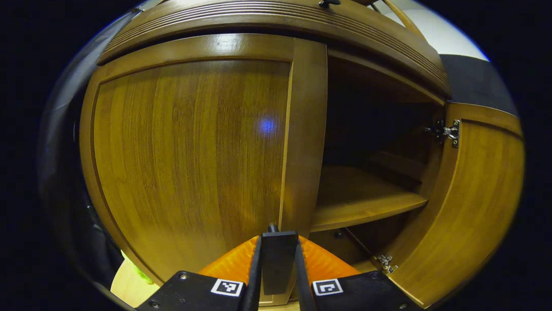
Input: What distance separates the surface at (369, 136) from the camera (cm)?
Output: 40.8cm
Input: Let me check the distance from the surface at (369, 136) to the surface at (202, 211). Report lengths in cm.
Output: 44.6cm
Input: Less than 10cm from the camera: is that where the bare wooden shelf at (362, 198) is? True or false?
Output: false
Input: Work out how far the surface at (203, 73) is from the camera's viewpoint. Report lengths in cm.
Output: 11.4cm
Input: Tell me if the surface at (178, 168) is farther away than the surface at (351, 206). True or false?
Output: false
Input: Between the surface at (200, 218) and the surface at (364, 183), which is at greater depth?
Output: the surface at (364, 183)
